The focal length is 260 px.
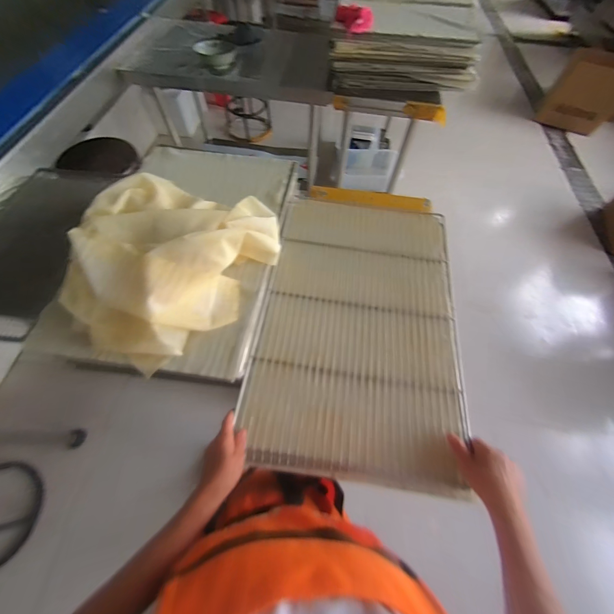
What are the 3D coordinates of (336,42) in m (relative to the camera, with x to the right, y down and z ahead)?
(0.114, -1.034, 1.021)

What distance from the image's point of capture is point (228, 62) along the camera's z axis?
122.1 cm

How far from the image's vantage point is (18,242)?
832 mm

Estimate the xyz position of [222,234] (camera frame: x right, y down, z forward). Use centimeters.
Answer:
(-14.9, -12.7, 45.9)

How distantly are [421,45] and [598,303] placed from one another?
138.3 centimetres

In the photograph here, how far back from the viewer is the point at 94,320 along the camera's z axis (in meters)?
0.441

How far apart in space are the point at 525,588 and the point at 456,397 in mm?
218

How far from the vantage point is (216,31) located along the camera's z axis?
141.1 cm

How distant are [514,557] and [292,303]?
458 mm

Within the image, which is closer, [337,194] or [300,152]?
[337,194]

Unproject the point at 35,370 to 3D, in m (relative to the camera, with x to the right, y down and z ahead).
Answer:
(-1.244, 0.290, 1.195)

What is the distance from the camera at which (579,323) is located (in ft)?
4.231

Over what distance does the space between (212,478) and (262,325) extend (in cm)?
24.8

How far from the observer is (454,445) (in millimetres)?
397

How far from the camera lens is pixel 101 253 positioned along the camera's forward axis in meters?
0.449

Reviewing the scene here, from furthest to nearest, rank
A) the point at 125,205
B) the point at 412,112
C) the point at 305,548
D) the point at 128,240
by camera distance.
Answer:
the point at 412,112 > the point at 125,205 > the point at 128,240 > the point at 305,548

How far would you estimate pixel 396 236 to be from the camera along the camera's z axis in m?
0.604

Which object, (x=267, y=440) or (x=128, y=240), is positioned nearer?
(x=267, y=440)

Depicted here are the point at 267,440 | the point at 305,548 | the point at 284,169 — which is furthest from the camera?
the point at 284,169

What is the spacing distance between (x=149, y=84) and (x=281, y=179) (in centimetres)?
136.3

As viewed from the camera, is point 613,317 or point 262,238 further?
point 613,317

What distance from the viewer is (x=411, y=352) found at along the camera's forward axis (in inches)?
18.67

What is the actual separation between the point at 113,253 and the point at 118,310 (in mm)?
101
